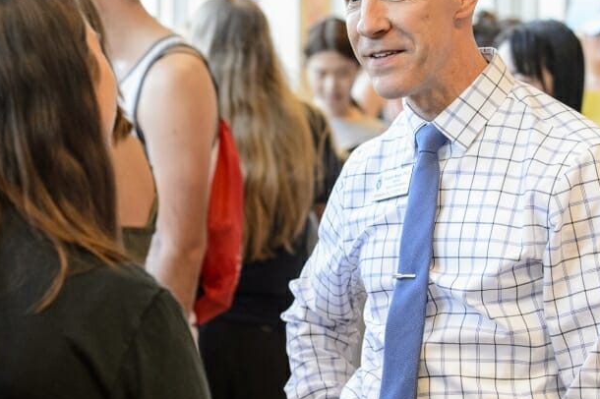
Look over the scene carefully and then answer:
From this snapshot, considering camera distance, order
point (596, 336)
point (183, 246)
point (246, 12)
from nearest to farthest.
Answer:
point (596, 336) → point (183, 246) → point (246, 12)

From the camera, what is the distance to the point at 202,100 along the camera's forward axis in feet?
9.69

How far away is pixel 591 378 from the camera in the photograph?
1.88 m

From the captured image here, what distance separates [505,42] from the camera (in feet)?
10.7

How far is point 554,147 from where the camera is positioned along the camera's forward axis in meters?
1.96

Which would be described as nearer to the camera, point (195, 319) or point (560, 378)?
point (560, 378)

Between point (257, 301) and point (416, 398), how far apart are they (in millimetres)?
1565

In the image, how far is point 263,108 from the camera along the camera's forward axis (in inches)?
145

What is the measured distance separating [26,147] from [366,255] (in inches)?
32.2

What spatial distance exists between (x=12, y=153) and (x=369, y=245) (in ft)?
2.70

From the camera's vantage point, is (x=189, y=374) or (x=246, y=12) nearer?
(x=189, y=374)

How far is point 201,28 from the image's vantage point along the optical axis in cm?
375

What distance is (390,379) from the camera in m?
2.00

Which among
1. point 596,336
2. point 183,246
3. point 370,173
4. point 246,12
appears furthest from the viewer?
point 246,12

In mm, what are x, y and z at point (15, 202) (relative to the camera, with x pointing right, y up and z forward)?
(-320, -4, 1453)

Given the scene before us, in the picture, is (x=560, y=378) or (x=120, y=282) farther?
(x=560, y=378)

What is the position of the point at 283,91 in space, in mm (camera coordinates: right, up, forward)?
(-47, 311, 3736)

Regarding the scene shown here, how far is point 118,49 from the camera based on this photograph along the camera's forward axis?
3072 millimetres

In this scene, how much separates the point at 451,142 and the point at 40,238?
829mm

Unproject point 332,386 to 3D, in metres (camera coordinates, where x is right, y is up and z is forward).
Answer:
(0.06, -0.33, 2.29)

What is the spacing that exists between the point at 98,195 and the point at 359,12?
729 millimetres

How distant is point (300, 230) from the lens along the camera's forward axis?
3.61 metres

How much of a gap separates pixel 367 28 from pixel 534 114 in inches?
11.7
